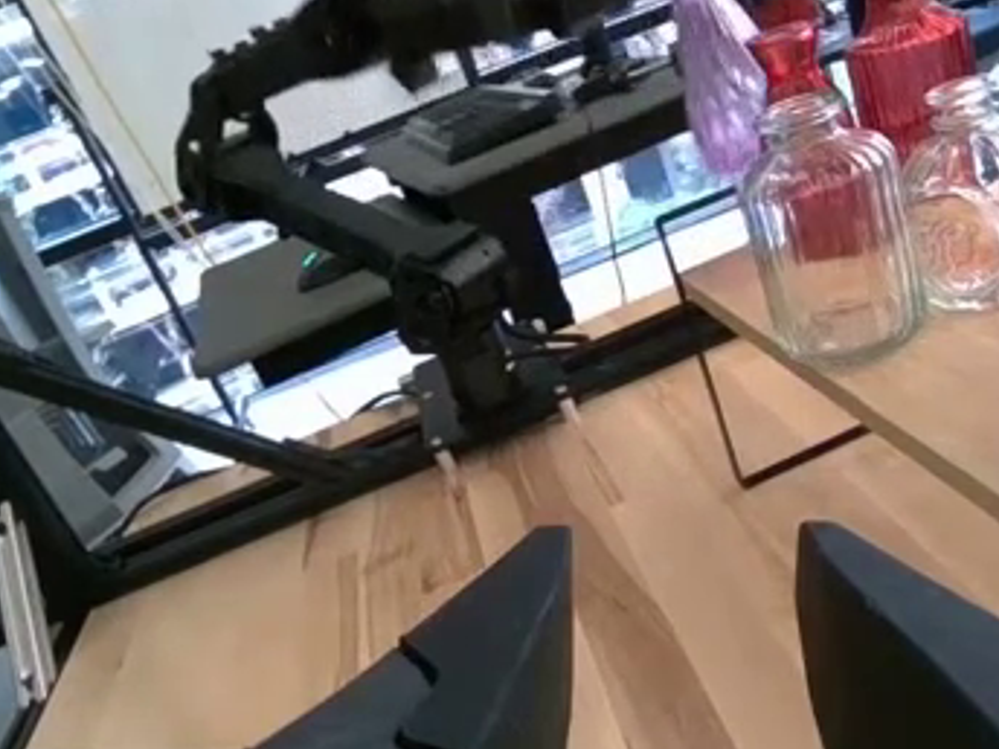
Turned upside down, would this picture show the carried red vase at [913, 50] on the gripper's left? yes
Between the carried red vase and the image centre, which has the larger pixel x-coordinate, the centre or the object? the object
